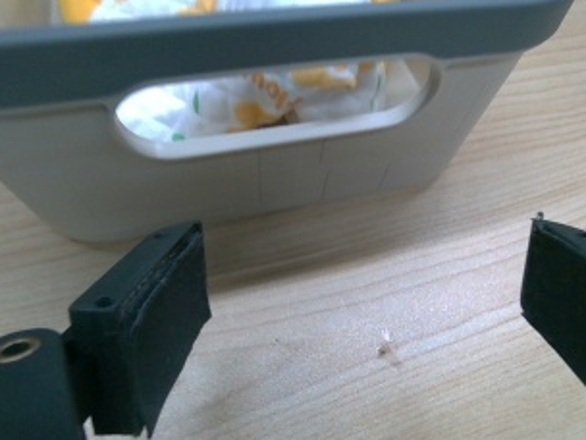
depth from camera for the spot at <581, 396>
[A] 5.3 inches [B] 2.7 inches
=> A
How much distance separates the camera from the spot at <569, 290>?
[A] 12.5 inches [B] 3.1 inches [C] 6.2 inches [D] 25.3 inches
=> B
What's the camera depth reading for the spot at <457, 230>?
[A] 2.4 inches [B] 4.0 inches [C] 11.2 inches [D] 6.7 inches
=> D
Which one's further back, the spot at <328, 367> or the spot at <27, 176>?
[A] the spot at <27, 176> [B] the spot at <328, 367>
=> B
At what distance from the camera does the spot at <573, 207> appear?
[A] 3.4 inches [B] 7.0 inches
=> B
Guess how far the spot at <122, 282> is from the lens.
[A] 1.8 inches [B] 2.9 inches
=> B
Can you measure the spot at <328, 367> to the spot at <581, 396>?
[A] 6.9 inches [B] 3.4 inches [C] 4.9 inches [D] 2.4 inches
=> B
